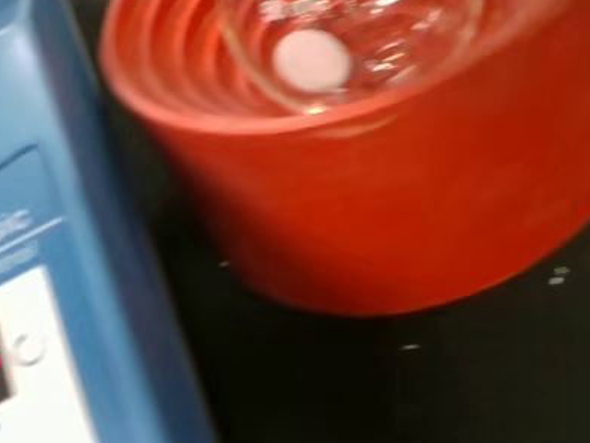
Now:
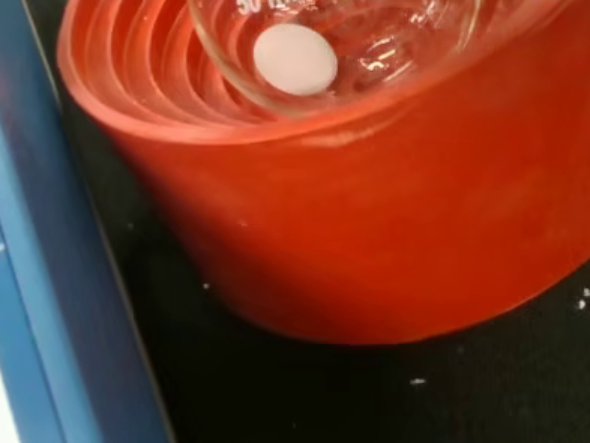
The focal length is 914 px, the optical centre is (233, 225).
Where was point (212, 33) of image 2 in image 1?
[239, 37]
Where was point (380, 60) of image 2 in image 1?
[388, 62]
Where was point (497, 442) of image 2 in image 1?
[480, 399]
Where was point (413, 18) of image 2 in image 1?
[418, 25]
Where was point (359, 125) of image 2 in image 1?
[368, 119]
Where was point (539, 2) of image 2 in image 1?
[522, 18]
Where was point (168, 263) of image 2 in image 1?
[189, 241]
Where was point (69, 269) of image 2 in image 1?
[114, 240]
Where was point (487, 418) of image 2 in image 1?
[471, 378]
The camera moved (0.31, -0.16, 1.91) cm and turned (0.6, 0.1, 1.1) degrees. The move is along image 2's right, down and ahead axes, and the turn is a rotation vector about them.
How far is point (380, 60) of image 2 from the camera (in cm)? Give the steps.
In image 1: (388, 62)
Lens distortion: small
Corrected for the turn = (388, 62) rotated by (-0.6, -0.1, -1.1) degrees = (383, 69)
Disparity in y = 69 - 60 = 9 px, too small to triangulate
Depth by eye ~ 13.8 cm
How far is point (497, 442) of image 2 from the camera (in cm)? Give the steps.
In image 1: (480, 399)
Lens distortion: small
Corrected for the turn = (480, 399) rotated by (-0.6, -0.1, -1.1) degrees = (482, 404)
Disparity in y = 404 - 442 = -38 px
Pixels from centre = 404 - 225 = 179 px
Depth = (focal length * move down - pixels from centre * move ahead) / disparity = (914 * (-0.16) - 179 * 1.91) / (-38) = (-146.24 - 341.89) / (-38) = -488.13 / (-38) = 12.8 cm
